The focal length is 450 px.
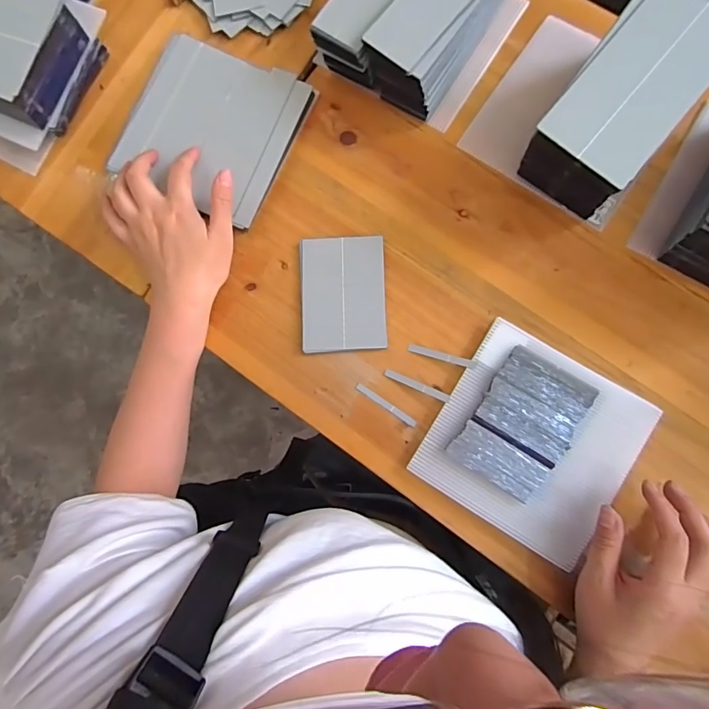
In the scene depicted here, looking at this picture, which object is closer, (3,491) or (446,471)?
(446,471)

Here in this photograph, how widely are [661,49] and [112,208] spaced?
1.558 ft

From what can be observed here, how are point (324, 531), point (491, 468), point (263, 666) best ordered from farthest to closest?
point (491, 468) > point (324, 531) > point (263, 666)

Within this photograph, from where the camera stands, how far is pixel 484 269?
16.84 inches

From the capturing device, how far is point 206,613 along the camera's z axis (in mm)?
238

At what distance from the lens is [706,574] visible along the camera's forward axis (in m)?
0.326

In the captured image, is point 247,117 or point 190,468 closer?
point 247,117

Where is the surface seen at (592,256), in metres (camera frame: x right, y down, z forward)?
(0.219, -0.090, 0.413)

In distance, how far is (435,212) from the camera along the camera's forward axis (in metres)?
0.433

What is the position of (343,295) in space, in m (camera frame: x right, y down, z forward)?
(-0.011, -0.056, 0.427)

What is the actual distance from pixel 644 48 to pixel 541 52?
0.124 metres

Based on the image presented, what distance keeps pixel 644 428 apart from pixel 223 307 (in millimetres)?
395

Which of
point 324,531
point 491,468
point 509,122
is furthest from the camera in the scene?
point 509,122

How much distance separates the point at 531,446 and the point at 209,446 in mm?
1006

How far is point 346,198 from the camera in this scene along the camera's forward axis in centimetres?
44.4

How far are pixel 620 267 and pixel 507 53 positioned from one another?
237 mm

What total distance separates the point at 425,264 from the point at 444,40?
0.187 meters

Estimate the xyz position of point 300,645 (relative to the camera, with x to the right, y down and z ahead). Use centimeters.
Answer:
(-2.8, 15.1, 23.4)

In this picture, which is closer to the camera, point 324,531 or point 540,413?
point 324,531

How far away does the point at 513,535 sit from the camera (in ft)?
1.272

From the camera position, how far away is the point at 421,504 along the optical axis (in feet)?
1.336

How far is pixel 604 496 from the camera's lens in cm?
37.9

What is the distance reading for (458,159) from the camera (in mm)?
439
